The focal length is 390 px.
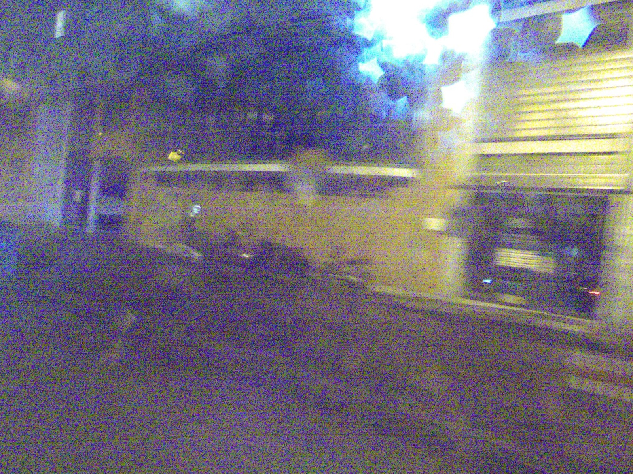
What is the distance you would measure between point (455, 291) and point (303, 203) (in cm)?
533

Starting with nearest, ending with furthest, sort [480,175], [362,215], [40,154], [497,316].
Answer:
[497,316] → [480,175] → [362,215] → [40,154]

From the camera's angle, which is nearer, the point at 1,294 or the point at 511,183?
the point at 1,294

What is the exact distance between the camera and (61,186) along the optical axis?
2189 centimetres

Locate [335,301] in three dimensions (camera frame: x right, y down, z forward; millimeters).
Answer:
(432, 1424, 8900)

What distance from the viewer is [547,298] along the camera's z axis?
9083mm

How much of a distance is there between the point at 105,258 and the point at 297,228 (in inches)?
230

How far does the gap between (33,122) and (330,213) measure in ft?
71.9

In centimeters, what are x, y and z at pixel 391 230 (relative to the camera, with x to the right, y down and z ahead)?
(210, -16, 1090)

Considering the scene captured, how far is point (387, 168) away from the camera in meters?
10.6

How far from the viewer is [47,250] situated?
1184 cm

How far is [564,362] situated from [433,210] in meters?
5.21

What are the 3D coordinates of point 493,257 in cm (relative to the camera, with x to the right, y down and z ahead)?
(515, 58, 1136)

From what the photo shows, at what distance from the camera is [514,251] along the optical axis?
31.0 ft

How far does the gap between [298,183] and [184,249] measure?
4.87 metres

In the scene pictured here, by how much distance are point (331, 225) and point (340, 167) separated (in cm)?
177

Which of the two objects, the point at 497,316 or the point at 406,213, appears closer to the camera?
the point at 497,316

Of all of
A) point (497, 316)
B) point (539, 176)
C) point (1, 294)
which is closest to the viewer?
point (1, 294)

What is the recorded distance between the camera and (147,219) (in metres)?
17.0

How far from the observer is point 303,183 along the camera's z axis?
1264 centimetres

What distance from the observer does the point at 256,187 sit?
13.7 meters

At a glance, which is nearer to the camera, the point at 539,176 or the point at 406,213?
the point at 539,176

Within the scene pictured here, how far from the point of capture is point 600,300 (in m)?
8.55
